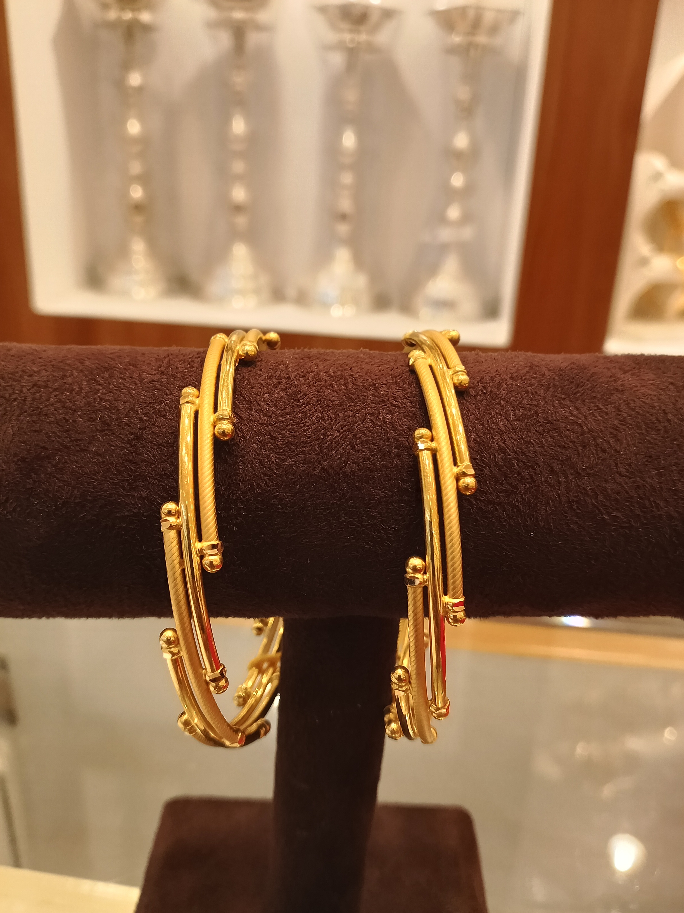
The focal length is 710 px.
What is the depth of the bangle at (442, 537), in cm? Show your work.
Edges: (445, 330), (424, 743)
Real span: about 7.0 cm
Apparent span = sqrt((445 - 424)^2 + (743 - 330)^2) = 414 px
Depth = focal length * real span / apparent span = 710 * 7.0 / 414 = 12.0 cm
